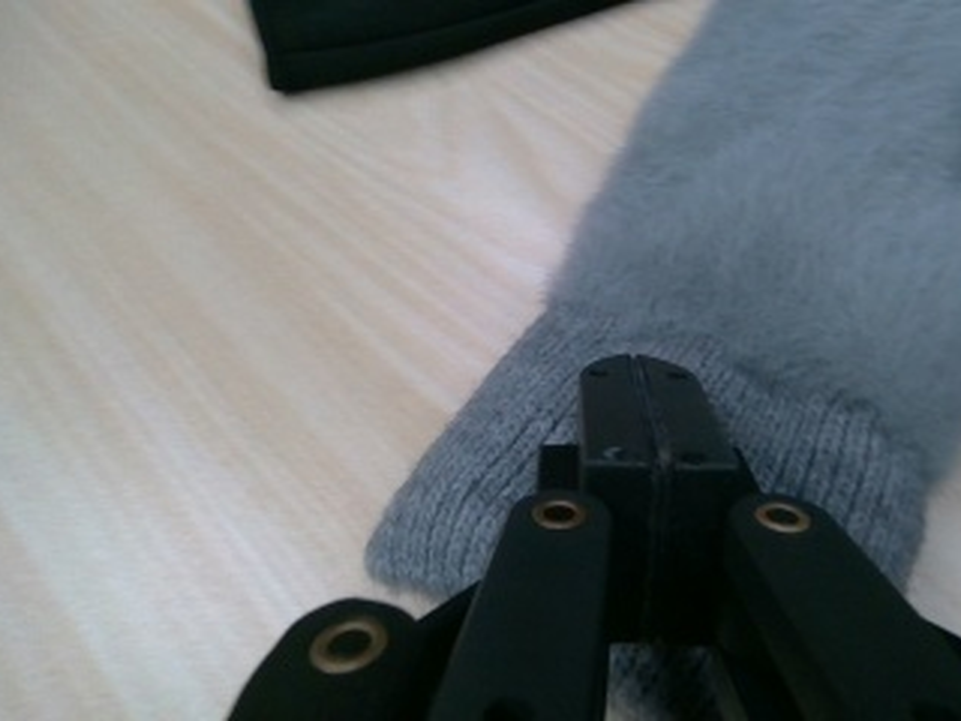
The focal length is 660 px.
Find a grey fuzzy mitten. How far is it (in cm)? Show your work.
Position in the image: (848, 214)
Edges: (587, 213), (954, 447)
Span in pixels = √((954 - 587)² + (447 - 213)²) = 435 px
Physical span ≈ 9.6 cm
Depth = focal length × physical span / span in pixels = 660 × 9.6 / 435 = 14.6 cm
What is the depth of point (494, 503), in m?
0.110
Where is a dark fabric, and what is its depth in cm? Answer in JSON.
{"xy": [334, 40], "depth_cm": 18.4}
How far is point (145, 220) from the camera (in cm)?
17.5
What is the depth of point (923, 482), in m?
0.118
